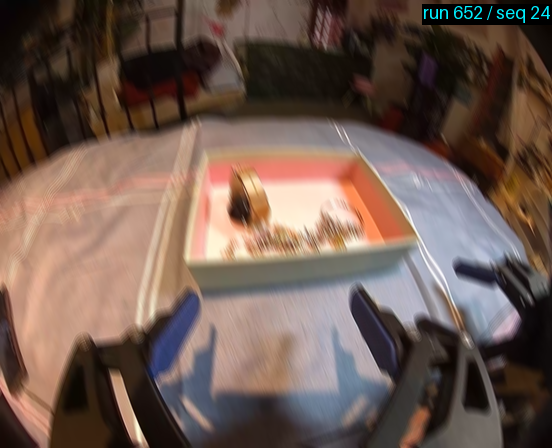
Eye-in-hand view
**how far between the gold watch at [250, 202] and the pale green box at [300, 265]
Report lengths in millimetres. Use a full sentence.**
The real-world distance between the gold watch at [250, 202] and the pale green box at [300, 265] is approximately 72 millimetres.

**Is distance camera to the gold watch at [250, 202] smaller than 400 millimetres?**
yep

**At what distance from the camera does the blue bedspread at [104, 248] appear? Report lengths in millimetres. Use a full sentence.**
Measured from the camera, the blue bedspread at [104, 248] is 188 millimetres away.

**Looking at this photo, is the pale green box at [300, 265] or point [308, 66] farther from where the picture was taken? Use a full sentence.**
Comparing point [308, 66] and the pale green box at [300, 265], the more distant object is point [308, 66].

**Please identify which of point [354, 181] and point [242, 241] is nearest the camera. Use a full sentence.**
Depth-wise, of point [354, 181] and point [242, 241], the nearer is point [242, 241].

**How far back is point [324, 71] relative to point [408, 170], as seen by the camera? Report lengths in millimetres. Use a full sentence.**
Point [324, 71] sits deeper in the scene than point [408, 170], by 1706 millimetres.

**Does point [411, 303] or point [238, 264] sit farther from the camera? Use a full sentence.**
In terms of distance to the camera, between point [411, 303] and point [238, 264] the larger belongs to point [411, 303].

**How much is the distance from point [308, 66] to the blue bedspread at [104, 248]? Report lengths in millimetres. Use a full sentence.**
Measured point to point, point [308, 66] and the blue bedspread at [104, 248] are 2725 millimetres apart.

